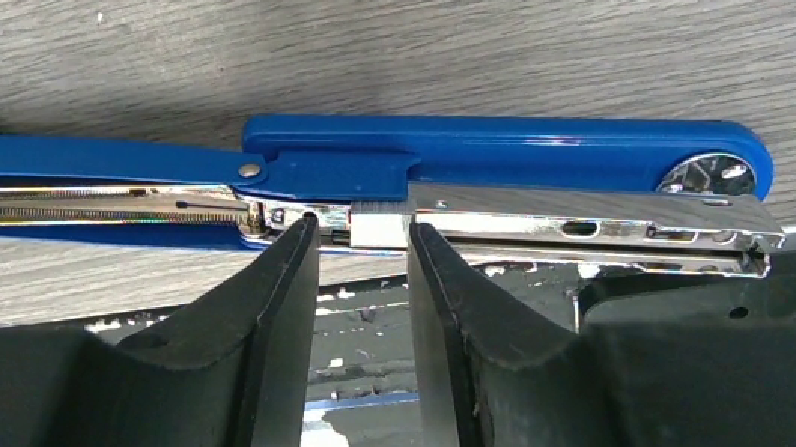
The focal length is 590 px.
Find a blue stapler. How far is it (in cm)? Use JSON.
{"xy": [507, 187], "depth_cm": 16.3}
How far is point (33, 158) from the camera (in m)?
0.16
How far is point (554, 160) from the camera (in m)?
0.17
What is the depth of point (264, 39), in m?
0.16
